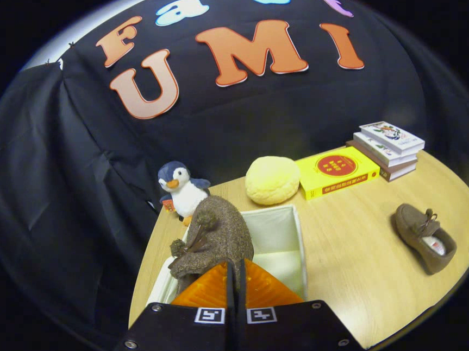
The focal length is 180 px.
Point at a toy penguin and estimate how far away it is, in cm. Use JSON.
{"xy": [182, 190], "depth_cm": 53.1}
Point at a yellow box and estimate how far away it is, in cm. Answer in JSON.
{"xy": [336, 171], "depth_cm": 49.0}
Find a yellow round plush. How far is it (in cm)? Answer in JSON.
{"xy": [271, 179], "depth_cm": 46.3}
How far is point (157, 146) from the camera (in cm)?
74.4
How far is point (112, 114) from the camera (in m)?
0.63
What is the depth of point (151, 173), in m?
0.87
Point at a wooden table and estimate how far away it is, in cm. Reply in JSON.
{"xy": [362, 279], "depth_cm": 23.0}
